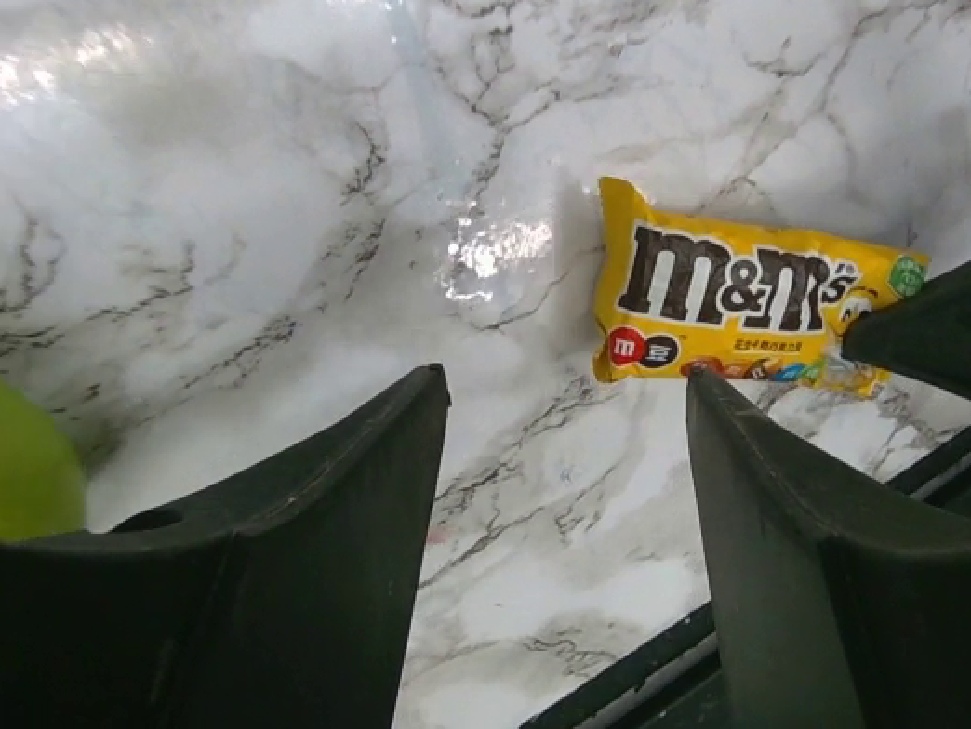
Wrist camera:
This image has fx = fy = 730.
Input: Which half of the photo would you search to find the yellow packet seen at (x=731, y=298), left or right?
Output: Right
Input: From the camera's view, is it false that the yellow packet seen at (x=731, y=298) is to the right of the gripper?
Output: No
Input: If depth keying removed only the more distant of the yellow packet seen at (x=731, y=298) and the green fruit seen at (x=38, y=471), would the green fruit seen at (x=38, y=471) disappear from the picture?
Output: No
